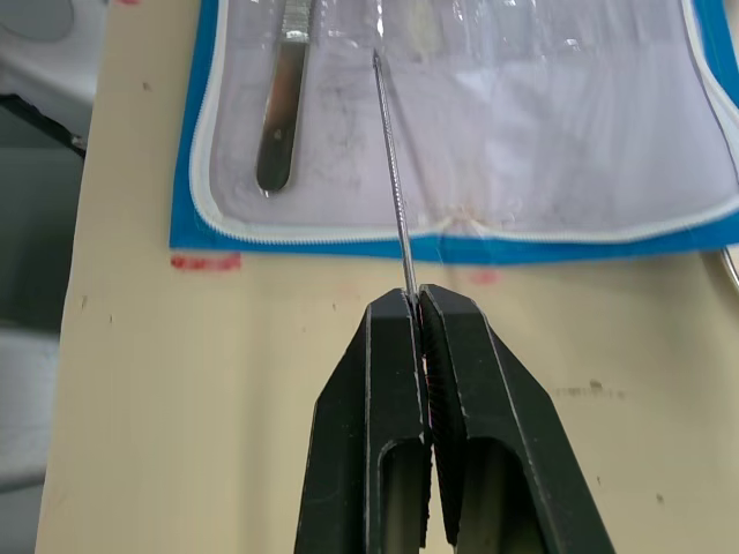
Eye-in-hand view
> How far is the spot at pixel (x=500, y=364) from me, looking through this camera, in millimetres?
The camera is 68 millimetres from the spot at pixel (x=500, y=364).
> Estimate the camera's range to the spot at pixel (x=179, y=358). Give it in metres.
It's roughly 0.130 metres from the lens.
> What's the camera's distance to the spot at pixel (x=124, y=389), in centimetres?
Approximately 12.6 centimetres.
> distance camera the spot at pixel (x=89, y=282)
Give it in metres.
It's roughly 0.130 metres from the lens.
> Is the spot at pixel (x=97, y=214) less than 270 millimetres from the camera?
yes
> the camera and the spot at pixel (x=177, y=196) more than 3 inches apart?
yes
